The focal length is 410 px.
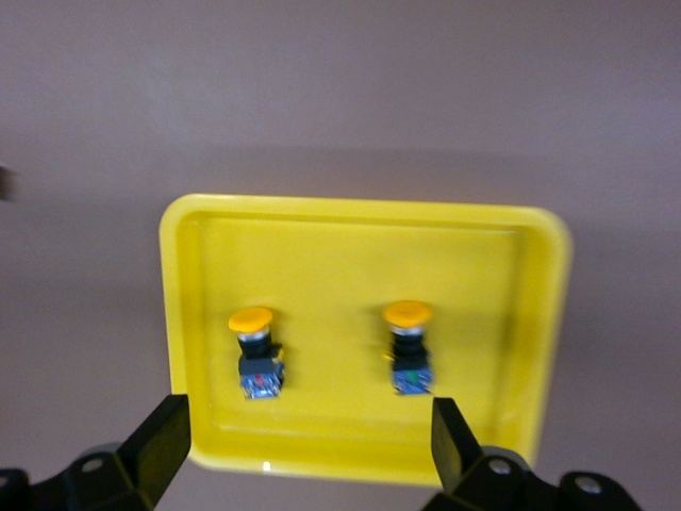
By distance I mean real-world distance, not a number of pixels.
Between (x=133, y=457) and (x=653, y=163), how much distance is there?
0.396 meters

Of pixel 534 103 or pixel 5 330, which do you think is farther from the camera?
pixel 5 330

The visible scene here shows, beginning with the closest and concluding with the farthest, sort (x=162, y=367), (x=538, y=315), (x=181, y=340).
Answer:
(x=538, y=315) → (x=181, y=340) → (x=162, y=367)

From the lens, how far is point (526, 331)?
1.174 feet

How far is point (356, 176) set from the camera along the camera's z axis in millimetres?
347

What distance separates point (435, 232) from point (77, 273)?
1.097 ft

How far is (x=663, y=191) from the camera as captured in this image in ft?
1.085

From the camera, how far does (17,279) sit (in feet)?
1.285

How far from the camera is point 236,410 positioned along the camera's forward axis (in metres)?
0.410

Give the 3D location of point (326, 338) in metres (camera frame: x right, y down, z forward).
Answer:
(-0.016, 0.075, 0.384)

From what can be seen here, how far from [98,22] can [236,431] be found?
1.274 feet

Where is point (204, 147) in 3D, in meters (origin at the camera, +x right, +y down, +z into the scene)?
(-0.118, -0.094, 0.351)

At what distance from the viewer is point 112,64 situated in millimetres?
341

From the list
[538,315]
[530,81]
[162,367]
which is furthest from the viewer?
[162,367]

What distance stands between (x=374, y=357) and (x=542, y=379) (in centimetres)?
14.7

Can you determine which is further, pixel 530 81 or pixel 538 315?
pixel 538 315

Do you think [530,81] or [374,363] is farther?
[374,363]

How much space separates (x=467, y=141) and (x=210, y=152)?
0.216 m

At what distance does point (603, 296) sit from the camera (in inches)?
13.95

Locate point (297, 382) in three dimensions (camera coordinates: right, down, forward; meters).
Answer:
(-0.044, 0.121, 0.397)

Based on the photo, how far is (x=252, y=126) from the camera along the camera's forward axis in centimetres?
34.4

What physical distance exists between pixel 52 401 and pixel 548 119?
54.0 cm

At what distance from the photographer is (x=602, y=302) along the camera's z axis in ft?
1.166
